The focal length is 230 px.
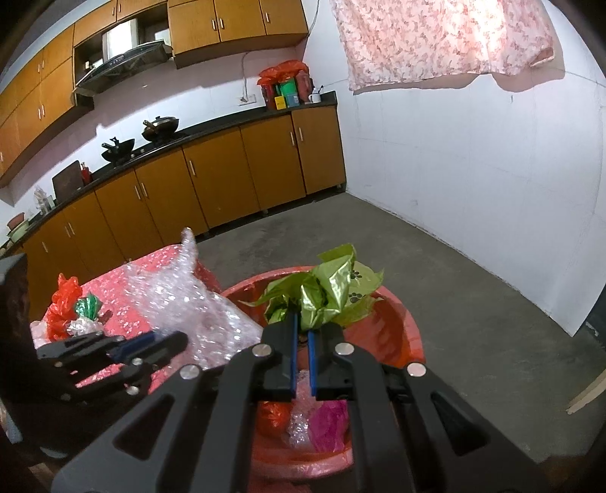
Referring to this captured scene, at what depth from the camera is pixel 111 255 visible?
4.527 feet

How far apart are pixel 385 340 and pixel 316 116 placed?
1.68m

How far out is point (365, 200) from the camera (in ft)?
5.64

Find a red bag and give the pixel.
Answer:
(63, 303)

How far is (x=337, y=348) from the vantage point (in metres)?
0.08

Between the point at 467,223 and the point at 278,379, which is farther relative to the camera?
the point at 467,223

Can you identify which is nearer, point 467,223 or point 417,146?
point 467,223

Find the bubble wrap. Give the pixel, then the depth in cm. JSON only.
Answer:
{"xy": [189, 307], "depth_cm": 15.6}

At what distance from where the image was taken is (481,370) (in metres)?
0.51

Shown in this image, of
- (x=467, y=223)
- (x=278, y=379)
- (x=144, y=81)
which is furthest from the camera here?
(x=144, y=81)

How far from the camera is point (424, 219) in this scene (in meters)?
1.19

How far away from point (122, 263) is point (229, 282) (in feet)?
3.50

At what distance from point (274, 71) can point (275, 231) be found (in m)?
1.41

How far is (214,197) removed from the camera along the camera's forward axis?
1553 mm

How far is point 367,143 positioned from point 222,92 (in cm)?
136.1

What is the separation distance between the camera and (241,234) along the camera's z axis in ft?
5.32

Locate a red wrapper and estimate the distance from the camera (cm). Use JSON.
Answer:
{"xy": [275, 415], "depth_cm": 27.9}

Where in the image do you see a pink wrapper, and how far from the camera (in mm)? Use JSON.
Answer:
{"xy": [330, 421], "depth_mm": 234}

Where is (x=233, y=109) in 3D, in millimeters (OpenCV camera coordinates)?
(-608, -1233, 1764)

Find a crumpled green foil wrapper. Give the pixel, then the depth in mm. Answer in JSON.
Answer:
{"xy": [326, 288], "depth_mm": 97}

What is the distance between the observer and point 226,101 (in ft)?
5.61

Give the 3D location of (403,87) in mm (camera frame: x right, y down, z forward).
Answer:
(520, -820, 903)

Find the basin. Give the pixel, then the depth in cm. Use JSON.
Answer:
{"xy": [394, 334], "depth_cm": 24.0}
